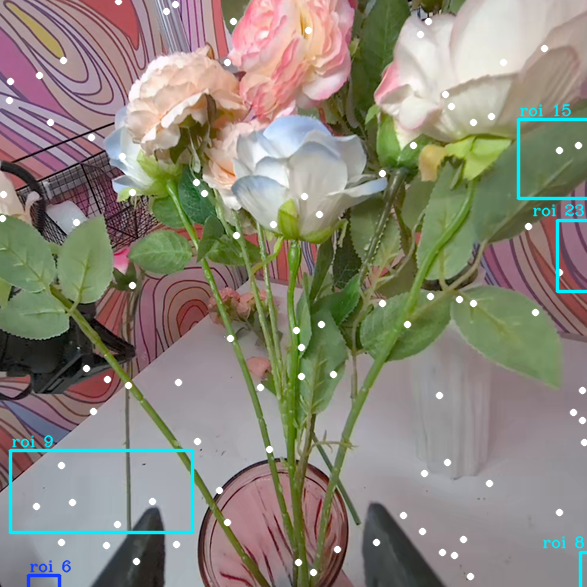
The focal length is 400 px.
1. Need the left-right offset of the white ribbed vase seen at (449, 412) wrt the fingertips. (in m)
right by 0.207
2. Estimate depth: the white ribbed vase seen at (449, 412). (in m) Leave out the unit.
0.417
